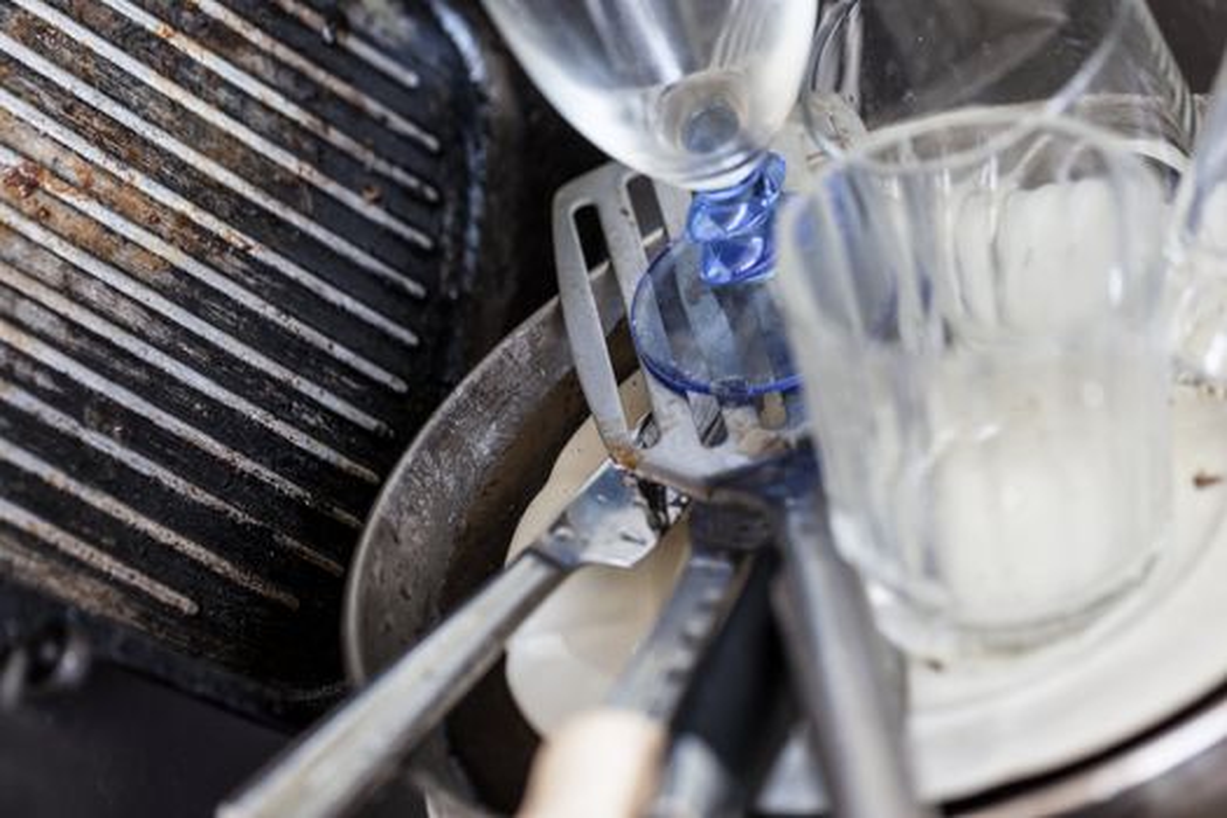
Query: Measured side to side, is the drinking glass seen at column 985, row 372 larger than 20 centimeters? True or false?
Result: false
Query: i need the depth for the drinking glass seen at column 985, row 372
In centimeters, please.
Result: about 55.8 centimeters
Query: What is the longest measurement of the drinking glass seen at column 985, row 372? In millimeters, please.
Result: about 110 millimeters
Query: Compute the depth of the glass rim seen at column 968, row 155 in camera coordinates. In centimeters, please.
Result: about 59.2 centimeters
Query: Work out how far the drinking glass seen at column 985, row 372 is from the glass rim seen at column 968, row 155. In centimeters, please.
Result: about 5.8 centimeters
